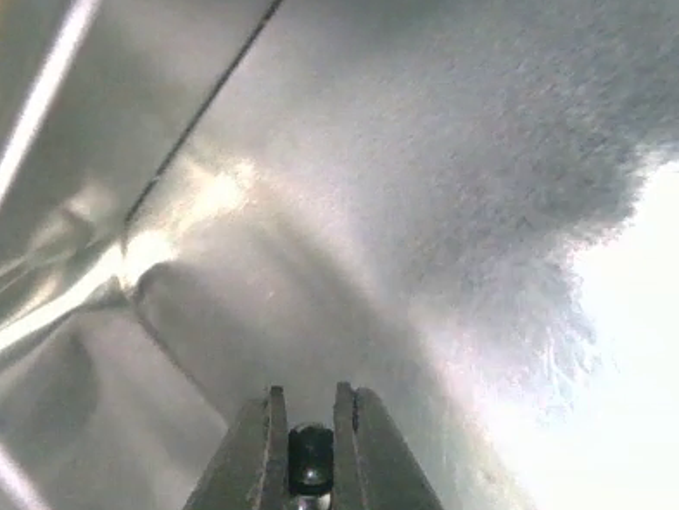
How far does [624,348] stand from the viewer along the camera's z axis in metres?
0.092

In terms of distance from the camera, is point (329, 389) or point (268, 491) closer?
point (268, 491)

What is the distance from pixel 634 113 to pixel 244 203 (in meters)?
0.062

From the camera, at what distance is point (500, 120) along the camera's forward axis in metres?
0.088

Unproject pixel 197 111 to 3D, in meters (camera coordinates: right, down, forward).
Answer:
(-0.023, -0.024, 0.108)

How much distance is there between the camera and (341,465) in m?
0.075

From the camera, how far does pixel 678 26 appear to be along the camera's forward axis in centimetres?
7.3

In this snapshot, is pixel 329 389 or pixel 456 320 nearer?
pixel 456 320

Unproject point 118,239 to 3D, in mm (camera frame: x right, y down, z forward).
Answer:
(-44, -3, 131)

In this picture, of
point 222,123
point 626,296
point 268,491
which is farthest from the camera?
point 222,123

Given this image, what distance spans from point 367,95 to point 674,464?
0.065 metres

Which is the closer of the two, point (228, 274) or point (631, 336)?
point (631, 336)

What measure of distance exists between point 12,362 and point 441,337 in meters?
0.070

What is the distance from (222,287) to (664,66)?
0.270 ft

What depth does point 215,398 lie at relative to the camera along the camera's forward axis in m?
0.142

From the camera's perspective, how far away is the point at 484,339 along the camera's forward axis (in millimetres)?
103

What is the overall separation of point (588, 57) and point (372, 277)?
46mm

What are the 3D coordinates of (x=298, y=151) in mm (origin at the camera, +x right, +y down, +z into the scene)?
(-7, -16, 105)

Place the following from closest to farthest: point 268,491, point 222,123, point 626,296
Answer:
point 268,491
point 626,296
point 222,123

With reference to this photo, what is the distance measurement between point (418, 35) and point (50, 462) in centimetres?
8.7

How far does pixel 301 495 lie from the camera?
90 mm

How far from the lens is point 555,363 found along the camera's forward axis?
99 mm

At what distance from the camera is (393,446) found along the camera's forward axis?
0.076 meters
